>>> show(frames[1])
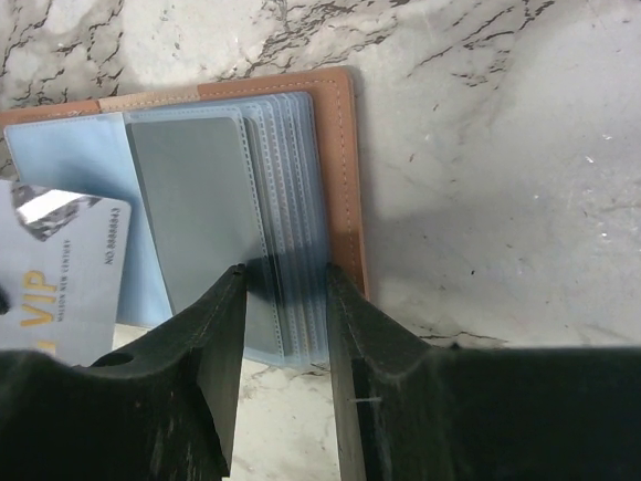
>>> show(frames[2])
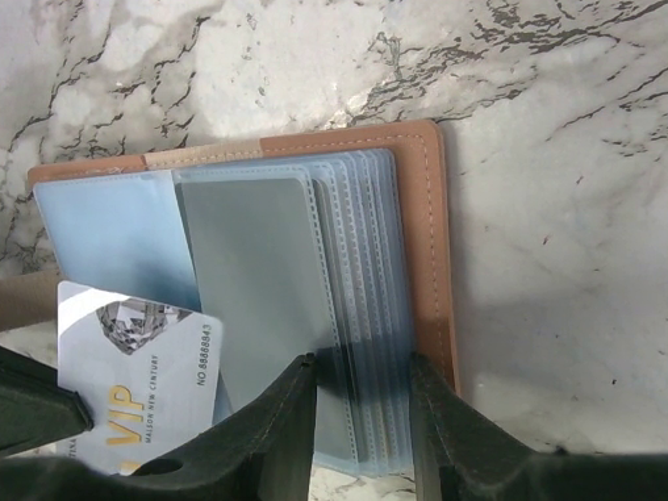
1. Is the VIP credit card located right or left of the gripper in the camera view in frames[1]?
left
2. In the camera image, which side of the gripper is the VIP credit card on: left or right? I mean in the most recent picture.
left
